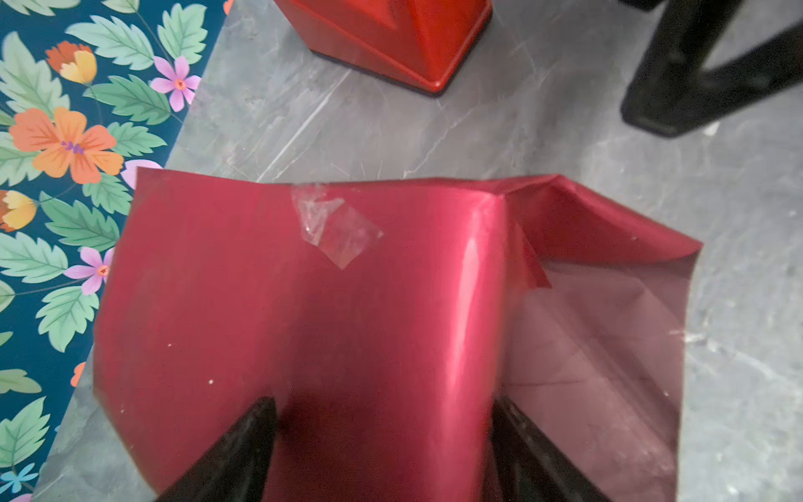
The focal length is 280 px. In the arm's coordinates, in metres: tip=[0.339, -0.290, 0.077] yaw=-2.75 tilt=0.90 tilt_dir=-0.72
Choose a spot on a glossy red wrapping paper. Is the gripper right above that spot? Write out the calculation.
Glossy red wrapping paper: at (377, 304)
Where the gripper would land: (384, 415)
Gap right in the image ≈ 0.009 m, ignoring height (the point only appears left of the landing spot because of the viewpoint)
Gap up in the image ≈ 0.032 m
Image right, in the arm's axes = (cos(yaw), sin(yaw)) = (cos(-2.75), sin(-2.75)) = (-0.924, -0.382)
Image up, in the arm's axes = (-sin(yaw), cos(yaw)) = (0.382, -0.924)
Move = gap right · image right + gap up · image up = 0.009 · (-0.924, -0.382) + 0.032 · (0.382, -0.924) = (0.004, -0.033) m
Target = tip + move = (0.339, -0.290) + (0.004, -0.033) = (0.343, -0.323) m
Distance to move = √(0.004² + (-0.033)²) = 0.033 m
Lined up (within 0.02 m)? 0.033 ≥ 0.02, so no
